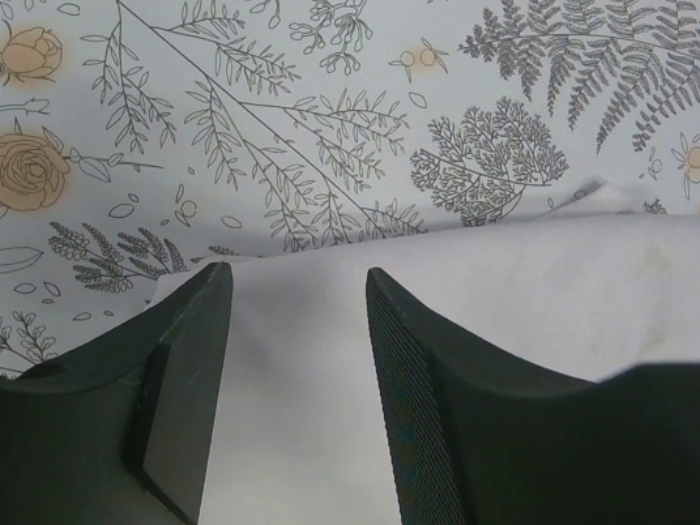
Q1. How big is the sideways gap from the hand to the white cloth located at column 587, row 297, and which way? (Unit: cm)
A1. It comes to 11.8 centimeters right.

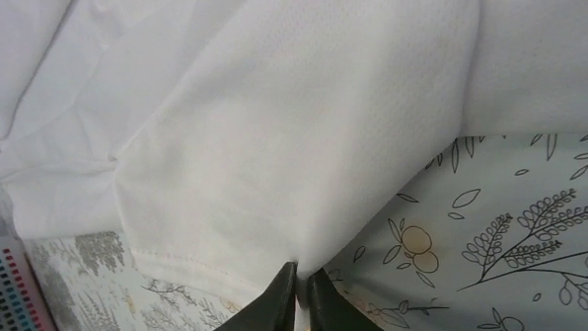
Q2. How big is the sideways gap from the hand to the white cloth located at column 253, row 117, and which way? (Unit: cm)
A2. It comes to 1.6 centimeters left.

